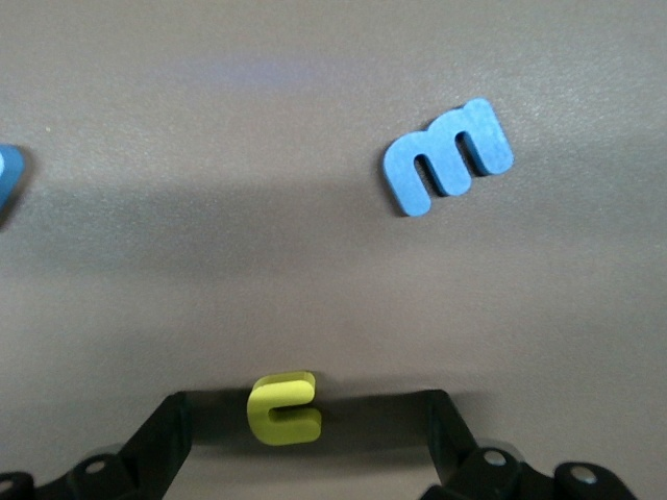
If you stretched a string from point (331, 91) straight to point (117, 254), how long would it be, in cm? No need to be exact.

9

Point (396, 453) is how far from the camera, in cm? No need to be exact.

15

What's the distance from my viewpoint to point (202, 100), in cm? No need to be exact.

13

Let me know the depth of point (331, 91). Answer in cm. No need to be exact.

13

How much is the distance from point (161, 428) to point (396, 453), in cm? No need to be exact.

8

How far away from the viewer does point (117, 254) sit, in cm? No need to be exact.

14

camera to point (445, 268) distance pls
Answer in cm. No need to be exact.

13

